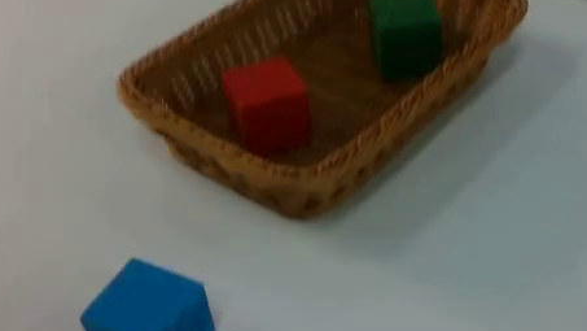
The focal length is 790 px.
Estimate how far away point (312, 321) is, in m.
0.49
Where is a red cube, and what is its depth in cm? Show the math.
Position in the image: (266, 92)
Endpoints: (258, 62), (282, 150)
Size in pixels = sqrt((282 - 258)^2 + (150 - 62)^2) = 91 px
True size: about 6.4 cm
Distance = focal length * true size / size in pixels = 790 * 6.4 / 91 = 55.6 cm
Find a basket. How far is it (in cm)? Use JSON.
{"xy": [306, 14], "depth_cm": 67.7}
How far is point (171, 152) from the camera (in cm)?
58.1
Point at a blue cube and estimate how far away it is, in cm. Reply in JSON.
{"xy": [148, 325], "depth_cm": 43.0}
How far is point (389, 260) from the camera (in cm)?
52.1
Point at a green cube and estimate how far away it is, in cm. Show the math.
Position in the image: (407, 27)
Endpoints: (372, 40), (443, 31)
Size in pixels = sqrt((443 - 372)^2 + (40 - 31)^2) = 72 px
True size: about 5.5 cm
Distance = focal length * true size / size in pixels = 790 * 5.5 / 72 = 60.3 cm
